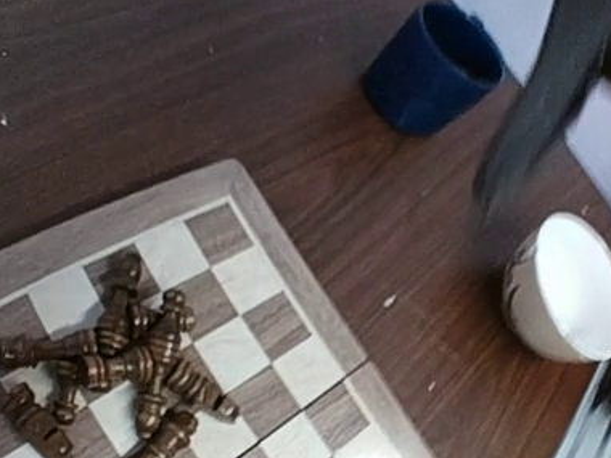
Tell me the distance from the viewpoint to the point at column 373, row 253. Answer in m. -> 0.371 m.
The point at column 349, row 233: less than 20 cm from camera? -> No.
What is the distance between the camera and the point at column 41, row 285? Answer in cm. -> 24.0 cm.
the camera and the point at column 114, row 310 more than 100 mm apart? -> Yes.
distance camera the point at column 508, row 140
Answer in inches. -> 4.4 in.
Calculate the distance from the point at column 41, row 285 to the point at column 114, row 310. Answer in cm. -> 4.1 cm.
